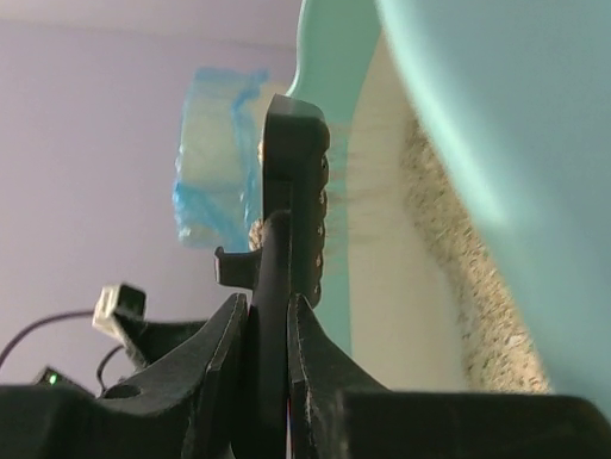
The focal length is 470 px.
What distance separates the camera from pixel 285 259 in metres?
0.157

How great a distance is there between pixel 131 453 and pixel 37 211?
872mm

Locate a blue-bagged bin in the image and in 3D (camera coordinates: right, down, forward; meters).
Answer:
(211,168), at (-0.109, -0.070, 0.540)

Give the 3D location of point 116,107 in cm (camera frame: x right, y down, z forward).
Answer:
(-35.0, -22.4, 85.4)

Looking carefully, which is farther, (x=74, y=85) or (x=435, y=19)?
(x=74, y=85)

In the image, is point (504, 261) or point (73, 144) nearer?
point (504, 261)

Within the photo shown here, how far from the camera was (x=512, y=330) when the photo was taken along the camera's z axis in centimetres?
32.8

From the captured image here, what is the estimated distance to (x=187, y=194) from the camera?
0.558 metres

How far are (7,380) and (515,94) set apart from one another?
858 mm

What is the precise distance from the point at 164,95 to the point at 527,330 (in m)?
0.867

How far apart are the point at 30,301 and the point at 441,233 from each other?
0.686 meters

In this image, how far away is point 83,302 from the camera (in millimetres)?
778

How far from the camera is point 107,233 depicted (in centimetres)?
81.0

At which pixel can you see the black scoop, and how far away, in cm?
(293,163), 19.1 cm

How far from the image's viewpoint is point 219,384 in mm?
80

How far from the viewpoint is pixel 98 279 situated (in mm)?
790

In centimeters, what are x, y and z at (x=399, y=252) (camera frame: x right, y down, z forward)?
(8.6, 2.1, 43.5)

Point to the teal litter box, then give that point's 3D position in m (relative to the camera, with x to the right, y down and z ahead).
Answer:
(513, 115), at (0.056, -0.031, 0.129)

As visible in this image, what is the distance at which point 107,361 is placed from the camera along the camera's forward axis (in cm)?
75.2

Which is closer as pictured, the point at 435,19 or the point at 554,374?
the point at 554,374
